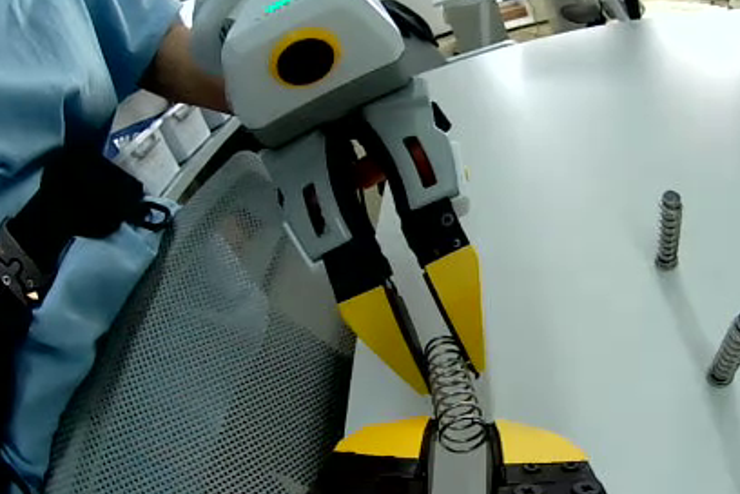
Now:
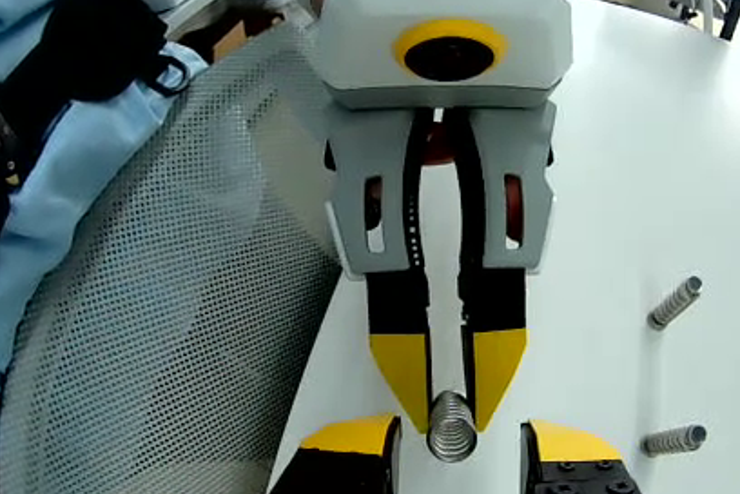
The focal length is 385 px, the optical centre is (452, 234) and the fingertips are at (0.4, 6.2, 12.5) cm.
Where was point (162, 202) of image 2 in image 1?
[172, 323]
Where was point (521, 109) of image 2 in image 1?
[396, 91]
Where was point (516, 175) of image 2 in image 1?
[412, 136]
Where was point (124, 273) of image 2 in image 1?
[147, 385]
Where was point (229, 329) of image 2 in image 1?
[261, 433]
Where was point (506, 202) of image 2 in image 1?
[412, 158]
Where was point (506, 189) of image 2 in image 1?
[409, 149]
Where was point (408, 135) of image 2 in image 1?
[325, 148]
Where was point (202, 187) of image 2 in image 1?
[207, 309]
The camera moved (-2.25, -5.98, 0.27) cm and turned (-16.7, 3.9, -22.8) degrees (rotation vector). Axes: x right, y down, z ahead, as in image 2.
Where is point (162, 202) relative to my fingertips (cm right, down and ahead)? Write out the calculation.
Same point in image 1: (172, 323)
Lens distortion: significant, but it mostly cancels in the depth
Corrected for the turn = (172, 323) rotated by (16.7, -3.9, 22.8) degrees = (134, 85)
Disparity in y = 85 − 202 = -117 px
Pixels from centre = 85 − 234 = -149 px
Depth = (focal length × move down − pixels from centre × move ahead) / disparity = (385 × (-5.98) − (-149) × 0.27) / (-117) = (-2302.3 − (-40.23)) / (-117) = -2262.07 / (-117) = 19.3 cm
Right of the camera ≈ -18.4 cm
Down from the camera ≈ -2.1 cm
From the fingertips = (right, down, depth) − fingertips = (-18.4, -2.1, 19.3) − (0.4, 6.2, 12.5) = (-18.8, -8.3, 6.8) cm
Between the fingers? no
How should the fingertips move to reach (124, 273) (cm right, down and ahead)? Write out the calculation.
Same point in image 1: (147, 385)
Lens distortion: significant, but it mostly cancels in the depth
Corrected for the turn = (147, 385) rotated by (16.7, -3.9, 22.8) degrees = (96, 137)
Disparity in y = 137 − 273 = -136 px
Pixels from centre = 137 − 234 = -97 px
Depth = (focal length × move down − pixels from centre × move ahead) / disparity = (385 × (-5.98) − (-97) × 0.27) / (-136) = (-2302.3 − (-26.19)) / (-136) = -2276.11 / (-136) = 16.7 cm
Right of the camera ≈ -19.6 cm
Down from the camera ≈ 2.3 cm
From the fingertips = (right, down, depth) − fingertips = (-19.6, 2.3, 16.7) − (0.4, 6.2, 12.5) = (-20.0, -3.9, 4.2) cm
Between the fingers? no
